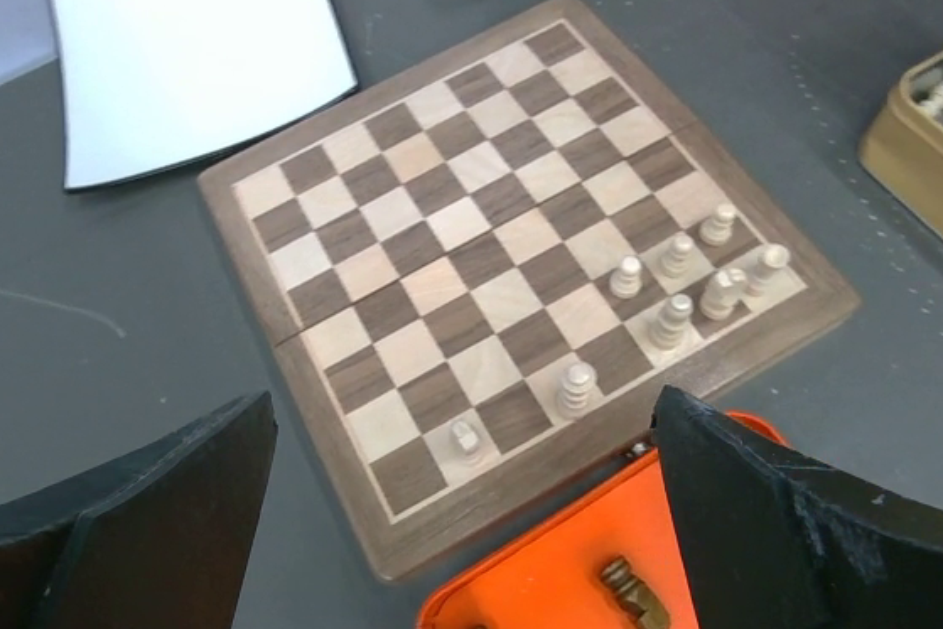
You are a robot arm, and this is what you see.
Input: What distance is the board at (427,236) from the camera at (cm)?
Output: 39.0 centimeters.
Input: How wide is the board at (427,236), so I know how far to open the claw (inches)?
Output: 11.3 inches.
